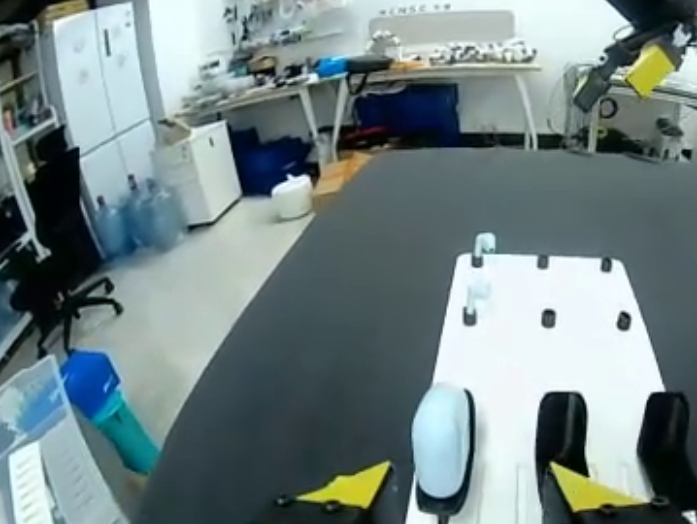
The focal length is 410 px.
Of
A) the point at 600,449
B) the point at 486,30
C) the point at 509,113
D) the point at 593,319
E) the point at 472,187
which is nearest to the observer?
the point at 600,449

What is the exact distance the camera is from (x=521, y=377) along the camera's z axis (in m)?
0.24

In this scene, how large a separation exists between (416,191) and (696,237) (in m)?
0.37

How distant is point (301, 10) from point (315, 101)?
0.82 metres

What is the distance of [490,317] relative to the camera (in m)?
0.30

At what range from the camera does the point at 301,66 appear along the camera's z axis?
9.792 ft

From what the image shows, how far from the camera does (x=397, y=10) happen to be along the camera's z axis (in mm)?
2658

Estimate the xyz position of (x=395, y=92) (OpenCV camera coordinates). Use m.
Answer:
(0.254, -1.174, 2.667)

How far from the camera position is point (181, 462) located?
257 millimetres

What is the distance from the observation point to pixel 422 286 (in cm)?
36.6

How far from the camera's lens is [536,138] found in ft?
9.16

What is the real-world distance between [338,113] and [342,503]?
2809 millimetres

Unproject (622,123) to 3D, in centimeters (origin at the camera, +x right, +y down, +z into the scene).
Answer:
(191.4, -111.8, 242.1)

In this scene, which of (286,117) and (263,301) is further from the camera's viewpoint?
(286,117)

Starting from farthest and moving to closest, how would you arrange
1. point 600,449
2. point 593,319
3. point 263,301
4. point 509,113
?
point 509,113
point 263,301
point 593,319
point 600,449

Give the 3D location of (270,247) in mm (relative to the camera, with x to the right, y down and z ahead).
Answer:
(-434, -86, 2250)

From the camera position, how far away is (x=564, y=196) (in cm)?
47.3

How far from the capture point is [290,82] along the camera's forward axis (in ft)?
9.10

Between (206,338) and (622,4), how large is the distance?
1.76 meters

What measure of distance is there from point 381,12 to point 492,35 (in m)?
0.84

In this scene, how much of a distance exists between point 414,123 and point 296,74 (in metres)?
1.07

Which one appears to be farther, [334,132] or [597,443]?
[334,132]

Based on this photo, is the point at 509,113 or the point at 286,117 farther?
the point at 286,117
